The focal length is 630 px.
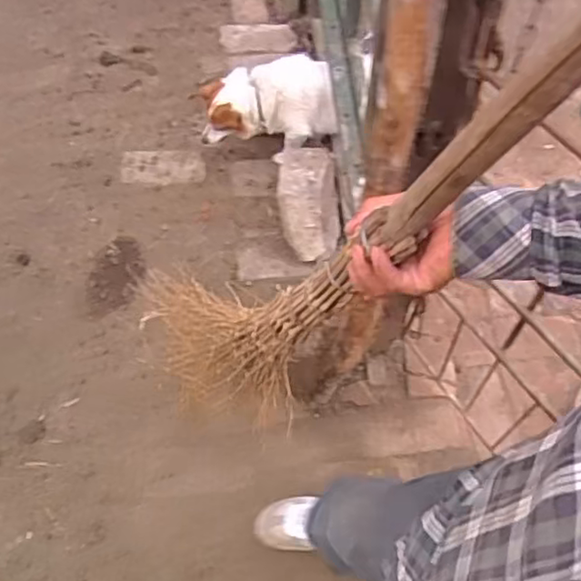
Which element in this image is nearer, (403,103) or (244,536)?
(403,103)

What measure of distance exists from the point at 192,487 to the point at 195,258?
0.60 m

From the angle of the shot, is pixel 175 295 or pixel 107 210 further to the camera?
pixel 107 210

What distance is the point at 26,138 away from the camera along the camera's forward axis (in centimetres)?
187.9

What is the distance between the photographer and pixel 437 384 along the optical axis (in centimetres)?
152.6

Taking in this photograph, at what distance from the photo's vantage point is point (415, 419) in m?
1.51

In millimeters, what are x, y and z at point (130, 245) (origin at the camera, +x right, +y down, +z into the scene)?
(-434, -121, 1718)

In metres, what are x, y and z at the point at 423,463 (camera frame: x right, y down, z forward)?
(0.307, 0.400, 1.463)

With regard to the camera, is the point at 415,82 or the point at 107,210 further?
the point at 107,210

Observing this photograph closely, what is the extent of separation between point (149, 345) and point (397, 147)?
895 millimetres

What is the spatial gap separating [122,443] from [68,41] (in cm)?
137.8

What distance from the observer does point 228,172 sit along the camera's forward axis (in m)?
1.82

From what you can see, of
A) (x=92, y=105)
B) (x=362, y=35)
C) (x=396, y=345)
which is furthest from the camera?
(x=92, y=105)

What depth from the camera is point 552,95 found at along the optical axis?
32.0cm

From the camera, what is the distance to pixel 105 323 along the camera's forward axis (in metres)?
1.59

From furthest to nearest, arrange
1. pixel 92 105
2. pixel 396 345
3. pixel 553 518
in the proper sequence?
pixel 92 105 > pixel 396 345 > pixel 553 518

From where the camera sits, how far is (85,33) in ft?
6.91

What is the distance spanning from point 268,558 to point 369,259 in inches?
38.97

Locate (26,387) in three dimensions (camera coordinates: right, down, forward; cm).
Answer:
(-62.9, 23.2, 151.5)

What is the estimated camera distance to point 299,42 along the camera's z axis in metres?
2.17

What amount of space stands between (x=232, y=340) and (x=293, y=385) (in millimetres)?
379

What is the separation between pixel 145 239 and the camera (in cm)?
173.2

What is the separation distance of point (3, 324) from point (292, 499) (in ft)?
2.73
